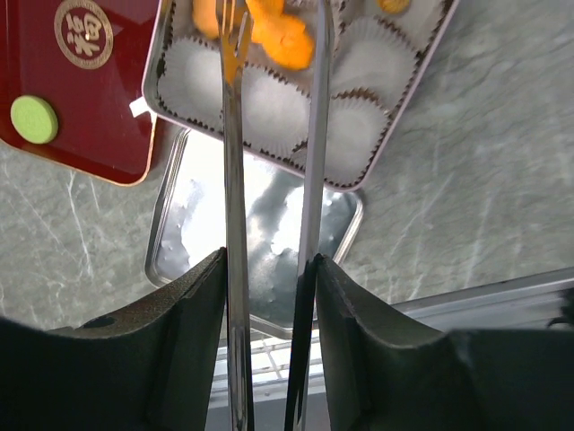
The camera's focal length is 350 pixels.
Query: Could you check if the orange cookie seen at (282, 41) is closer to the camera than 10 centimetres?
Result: Nope
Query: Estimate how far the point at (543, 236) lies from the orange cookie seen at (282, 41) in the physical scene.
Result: 27.9 centimetres
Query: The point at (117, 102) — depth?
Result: 32.2 centimetres
